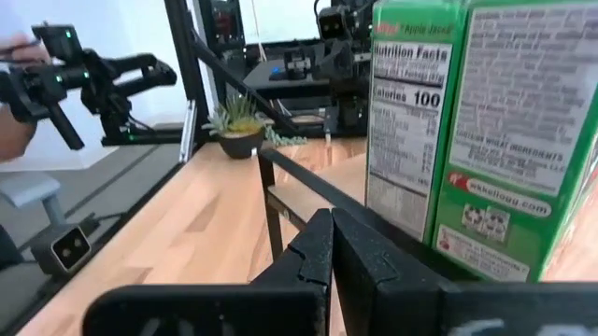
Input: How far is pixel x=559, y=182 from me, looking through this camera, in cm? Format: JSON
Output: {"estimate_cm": 9.5}
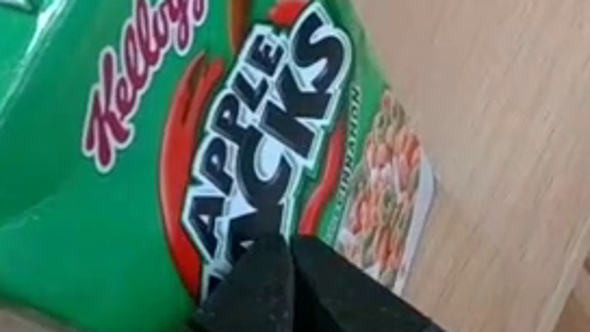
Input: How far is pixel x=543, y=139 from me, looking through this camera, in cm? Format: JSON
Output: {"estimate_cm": 17.7}
